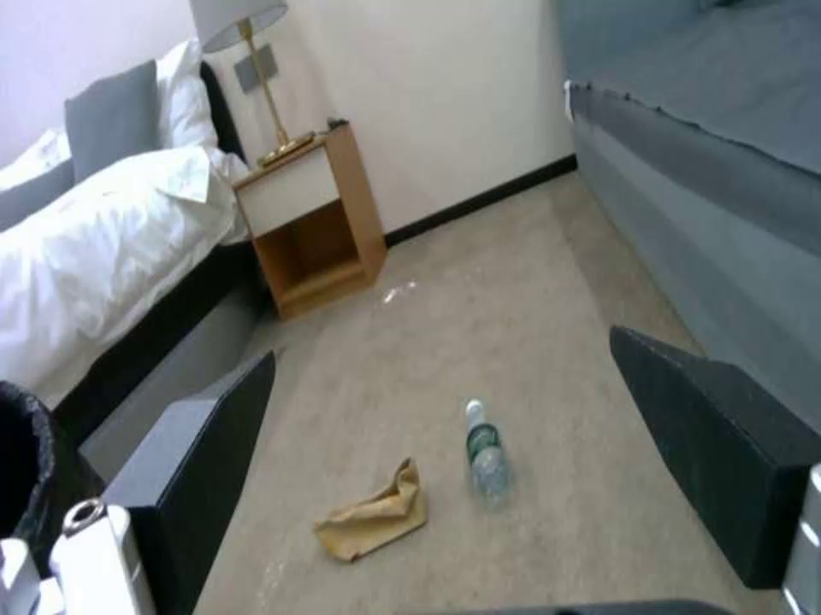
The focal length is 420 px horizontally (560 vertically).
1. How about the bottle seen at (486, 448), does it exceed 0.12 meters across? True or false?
false
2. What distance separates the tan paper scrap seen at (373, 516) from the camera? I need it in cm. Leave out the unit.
66.0
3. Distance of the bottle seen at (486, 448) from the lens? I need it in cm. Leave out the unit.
63.2
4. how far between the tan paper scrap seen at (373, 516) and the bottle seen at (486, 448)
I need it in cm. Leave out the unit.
19.5
